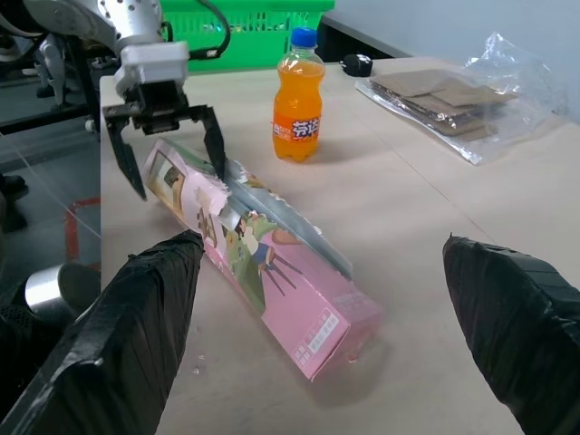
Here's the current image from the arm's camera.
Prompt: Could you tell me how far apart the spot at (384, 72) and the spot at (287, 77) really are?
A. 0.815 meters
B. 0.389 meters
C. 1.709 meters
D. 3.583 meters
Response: B.

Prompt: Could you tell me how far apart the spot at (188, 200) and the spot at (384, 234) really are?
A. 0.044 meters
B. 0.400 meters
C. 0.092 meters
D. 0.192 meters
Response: D.

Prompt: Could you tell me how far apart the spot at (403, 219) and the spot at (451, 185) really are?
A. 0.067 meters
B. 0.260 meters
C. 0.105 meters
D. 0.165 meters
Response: C.

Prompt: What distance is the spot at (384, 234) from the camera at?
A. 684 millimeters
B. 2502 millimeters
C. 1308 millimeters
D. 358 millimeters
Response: D.

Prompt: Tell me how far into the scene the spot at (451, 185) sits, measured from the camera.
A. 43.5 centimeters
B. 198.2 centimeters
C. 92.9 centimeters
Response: A.

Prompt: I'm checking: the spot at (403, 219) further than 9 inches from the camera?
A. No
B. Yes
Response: B.

